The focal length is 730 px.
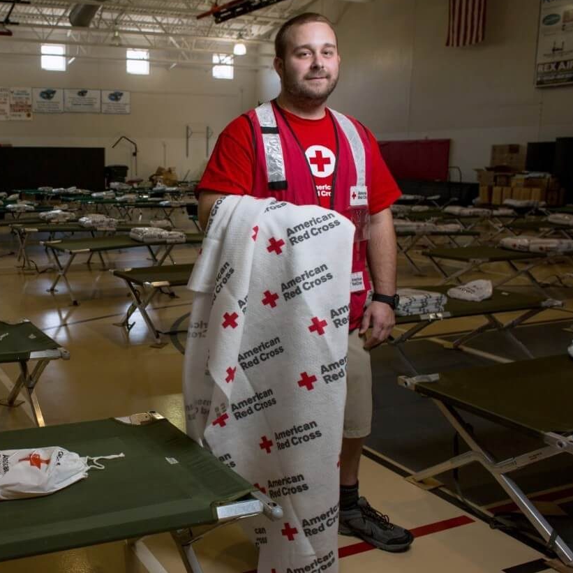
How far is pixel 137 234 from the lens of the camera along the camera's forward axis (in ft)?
22.4

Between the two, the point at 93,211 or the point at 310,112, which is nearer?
the point at 310,112

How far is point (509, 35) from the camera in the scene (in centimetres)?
1493

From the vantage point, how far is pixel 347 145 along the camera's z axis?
220 cm

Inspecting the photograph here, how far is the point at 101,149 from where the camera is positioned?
19935mm

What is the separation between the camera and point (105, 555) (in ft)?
7.74

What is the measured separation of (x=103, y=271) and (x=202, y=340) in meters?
6.60

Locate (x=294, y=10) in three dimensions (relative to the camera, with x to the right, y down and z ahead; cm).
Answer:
(24, -793, 2101)

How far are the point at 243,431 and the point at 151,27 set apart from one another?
22652mm

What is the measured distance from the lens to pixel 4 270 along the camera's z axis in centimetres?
836

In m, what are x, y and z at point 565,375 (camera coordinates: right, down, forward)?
(1.14, 0.36, 2.99)

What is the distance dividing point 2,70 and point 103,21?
3.64 meters

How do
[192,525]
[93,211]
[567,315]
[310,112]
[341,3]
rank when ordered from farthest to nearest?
[341,3]
[93,211]
[567,315]
[310,112]
[192,525]

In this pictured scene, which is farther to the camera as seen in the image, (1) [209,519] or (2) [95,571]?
(2) [95,571]

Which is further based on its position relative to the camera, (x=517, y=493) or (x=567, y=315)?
(x=567, y=315)

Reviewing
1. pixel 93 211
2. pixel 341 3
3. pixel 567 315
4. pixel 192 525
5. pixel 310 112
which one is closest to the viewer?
pixel 192 525

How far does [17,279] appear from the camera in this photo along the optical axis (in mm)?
7745

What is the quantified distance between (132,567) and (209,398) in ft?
2.23

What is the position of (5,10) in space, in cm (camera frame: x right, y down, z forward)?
(-786, -771, 2039)

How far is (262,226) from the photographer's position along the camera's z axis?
190cm

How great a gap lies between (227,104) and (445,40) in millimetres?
10629

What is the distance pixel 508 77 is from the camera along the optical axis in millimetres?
15107

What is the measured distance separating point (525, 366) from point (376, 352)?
1936 millimetres
